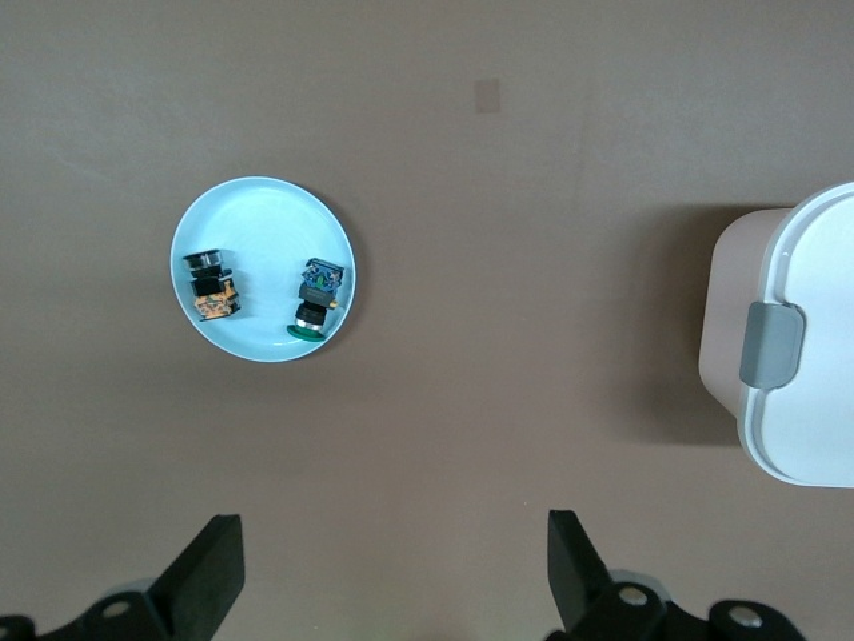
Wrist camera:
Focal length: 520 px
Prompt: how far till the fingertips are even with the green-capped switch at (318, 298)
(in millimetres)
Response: Roughly 346 millimetres.

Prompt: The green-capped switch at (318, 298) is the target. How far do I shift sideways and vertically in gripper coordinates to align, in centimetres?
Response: Left 10.0 centimetres / up 5.9 centimetres.

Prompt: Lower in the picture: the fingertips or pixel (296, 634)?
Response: Pixel (296, 634).

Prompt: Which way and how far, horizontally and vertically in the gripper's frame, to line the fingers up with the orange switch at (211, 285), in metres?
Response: Left 0.204 metres / up 0.072 metres.

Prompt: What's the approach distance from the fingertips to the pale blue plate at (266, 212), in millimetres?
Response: Roughly 362 millimetres.

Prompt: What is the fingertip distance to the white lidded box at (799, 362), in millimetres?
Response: Roughly 360 millimetres.

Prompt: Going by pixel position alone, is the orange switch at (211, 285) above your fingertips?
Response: Yes.

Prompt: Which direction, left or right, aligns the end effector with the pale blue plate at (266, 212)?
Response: Left.

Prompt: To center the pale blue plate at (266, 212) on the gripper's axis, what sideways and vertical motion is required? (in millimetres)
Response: Left 154 millimetres / up 143 millimetres.

